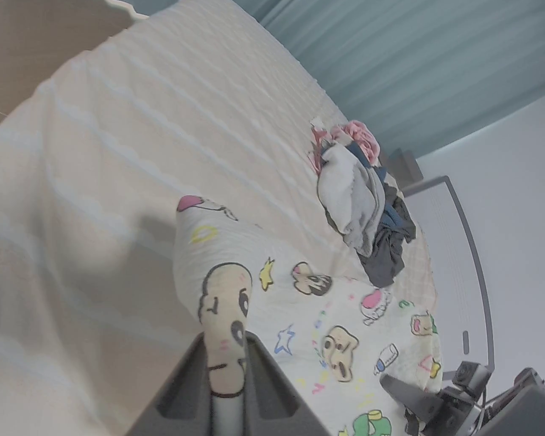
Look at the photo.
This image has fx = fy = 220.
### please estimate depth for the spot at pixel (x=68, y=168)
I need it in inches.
approximately 5.7 inches

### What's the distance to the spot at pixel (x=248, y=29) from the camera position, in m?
approximately 0.666 meters

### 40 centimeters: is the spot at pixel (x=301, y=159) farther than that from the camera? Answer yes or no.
yes

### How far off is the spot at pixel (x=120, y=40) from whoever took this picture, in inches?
approximately 9.4 inches

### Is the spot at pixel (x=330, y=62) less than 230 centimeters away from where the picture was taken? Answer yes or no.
yes

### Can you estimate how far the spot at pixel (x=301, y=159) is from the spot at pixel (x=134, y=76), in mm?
approximately 378 millimeters

